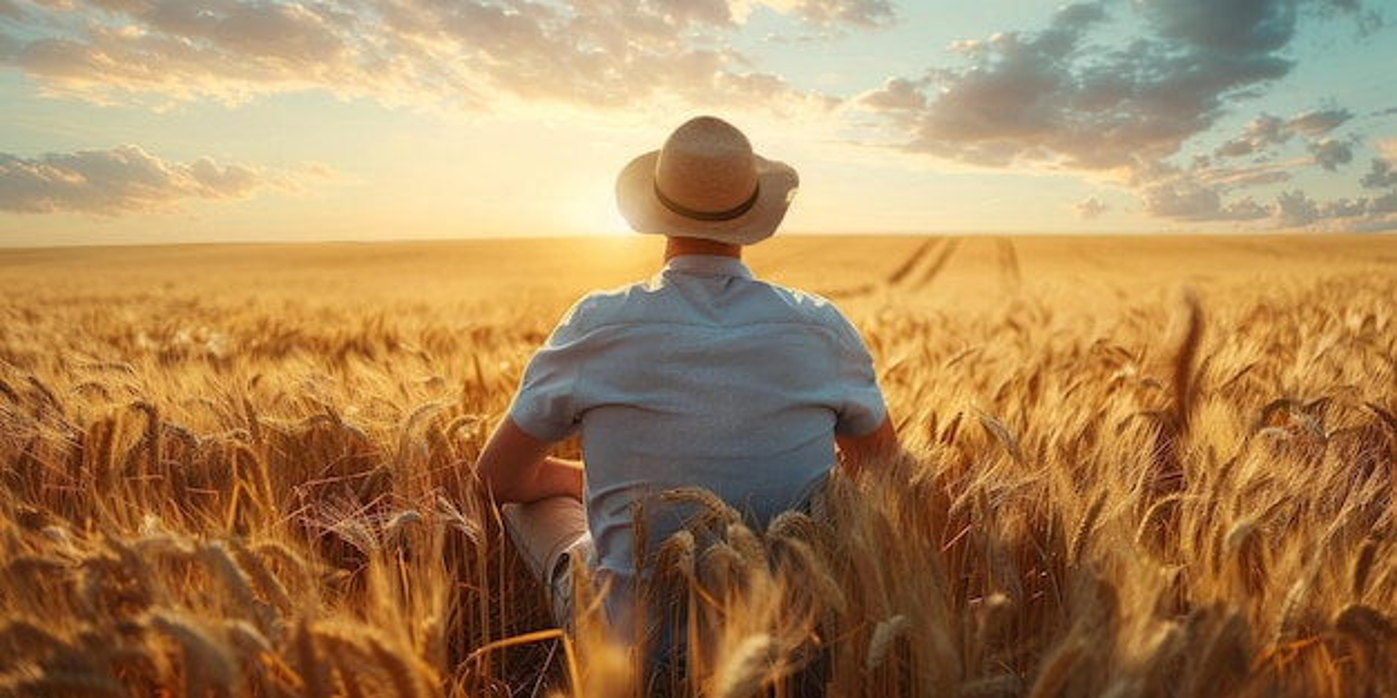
From the camera, how far is the straw hat? Roughly is fine. Answer in a sentence.
Answer: I'd say 1.8 meters.
How far is the straw hat at x=706, y=186 located from the surface at x=688, y=415? Roughly is fine. Tell me briefly.
Answer: Around 0.4 meters.
Depth reading at the surface at x=737, y=473? Roughly is fine. Tell me briefly.
Answer: 1.8 meters or so.
If you stretched a string from the surface at x=695, y=154 straight to the surface at x=737, y=473, how long would it be? Roughly is fine. Tell me briefly.
Answer: Looks like 0.5 meters.
I'd like the distance from the camera to the surface at x=695, y=154. Roughly is fine. Tell me briefly.
Answer: Around 1.8 meters.
